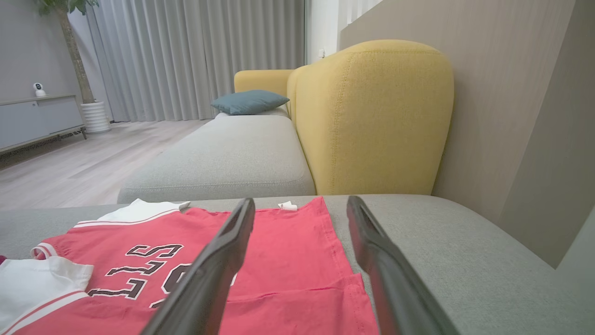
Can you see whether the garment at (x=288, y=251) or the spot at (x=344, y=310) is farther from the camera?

the garment at (x=288, y=251)

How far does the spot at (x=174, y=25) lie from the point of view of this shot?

306.4 cm

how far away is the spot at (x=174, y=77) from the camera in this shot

332.8 cm

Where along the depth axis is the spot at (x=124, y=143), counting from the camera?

235.5 cm

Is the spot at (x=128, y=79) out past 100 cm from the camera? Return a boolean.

true

